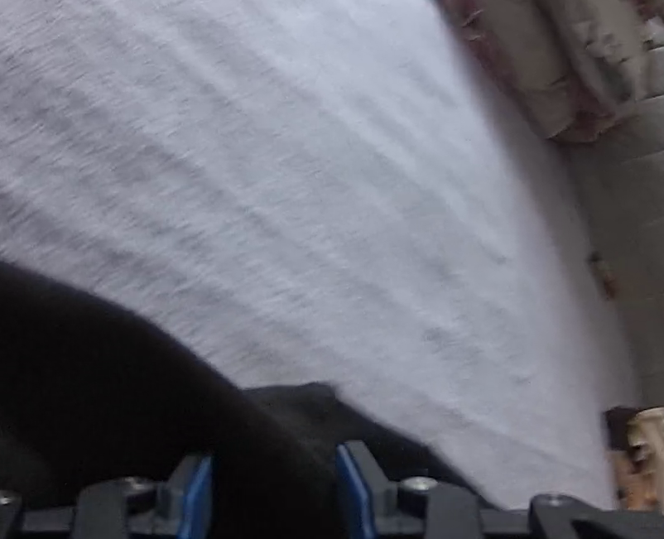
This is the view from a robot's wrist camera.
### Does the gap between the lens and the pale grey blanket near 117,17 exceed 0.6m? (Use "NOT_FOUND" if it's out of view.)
no

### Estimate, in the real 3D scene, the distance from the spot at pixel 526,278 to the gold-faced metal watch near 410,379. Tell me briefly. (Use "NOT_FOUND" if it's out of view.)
NOT_FOUND

